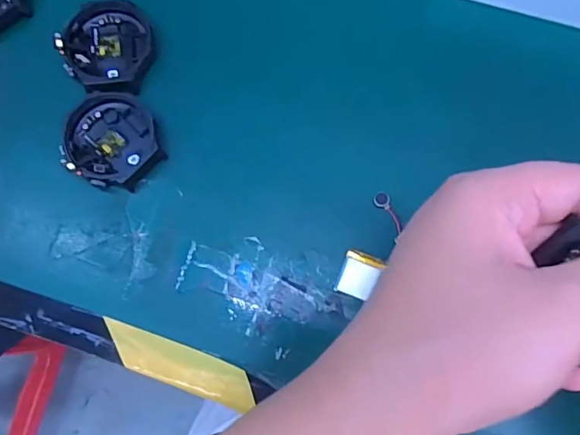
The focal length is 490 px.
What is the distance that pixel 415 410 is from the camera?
0.418 ft

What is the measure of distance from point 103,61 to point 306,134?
121 millimetres

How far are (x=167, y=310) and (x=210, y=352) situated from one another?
3.1 centimetres

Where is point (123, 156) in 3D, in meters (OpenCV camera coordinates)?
(-0.091, -0.032, 0.268)

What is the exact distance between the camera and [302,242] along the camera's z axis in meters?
0.256

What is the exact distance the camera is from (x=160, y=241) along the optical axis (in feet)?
0.847

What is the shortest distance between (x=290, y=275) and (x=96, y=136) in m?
0.130

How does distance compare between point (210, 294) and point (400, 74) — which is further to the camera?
point (400, 74)

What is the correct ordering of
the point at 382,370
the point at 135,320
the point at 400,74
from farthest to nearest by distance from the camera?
the point at 400,74 → the point at 135,320 → the point at 382,370

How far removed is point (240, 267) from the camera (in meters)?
0.253

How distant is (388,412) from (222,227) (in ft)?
0.495

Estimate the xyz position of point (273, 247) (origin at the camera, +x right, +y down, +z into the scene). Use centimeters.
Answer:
(-0.9, 1.6, 25.6)

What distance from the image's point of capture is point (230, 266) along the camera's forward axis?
253mm

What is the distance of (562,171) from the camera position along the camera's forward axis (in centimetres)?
16.9

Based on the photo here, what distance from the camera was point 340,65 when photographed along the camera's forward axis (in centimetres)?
28.2

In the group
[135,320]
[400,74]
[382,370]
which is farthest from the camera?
[400,74]

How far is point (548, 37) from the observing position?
272 mm

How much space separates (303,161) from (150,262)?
97mm

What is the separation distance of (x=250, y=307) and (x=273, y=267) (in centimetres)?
2.3

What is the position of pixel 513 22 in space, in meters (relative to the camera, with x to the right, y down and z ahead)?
(0.119, -0.103, 0.274)

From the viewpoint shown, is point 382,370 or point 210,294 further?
point 210,294

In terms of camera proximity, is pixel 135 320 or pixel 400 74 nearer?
pixel 135 320

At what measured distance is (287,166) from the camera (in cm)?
26.7
